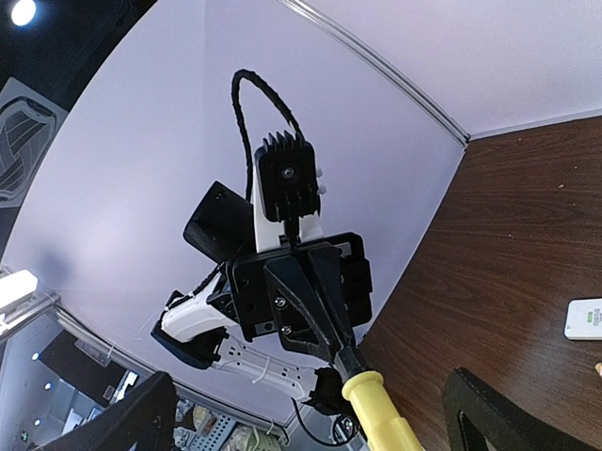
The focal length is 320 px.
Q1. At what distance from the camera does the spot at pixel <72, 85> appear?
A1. 1974 millimeters

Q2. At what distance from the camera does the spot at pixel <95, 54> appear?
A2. 2029 millimeters

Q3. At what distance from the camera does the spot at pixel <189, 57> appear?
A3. 677 millimeters

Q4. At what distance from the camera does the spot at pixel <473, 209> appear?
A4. 666 millimeters

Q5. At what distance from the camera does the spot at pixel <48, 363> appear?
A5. 579 millimeters

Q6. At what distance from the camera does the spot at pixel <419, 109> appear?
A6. 843 millimeters

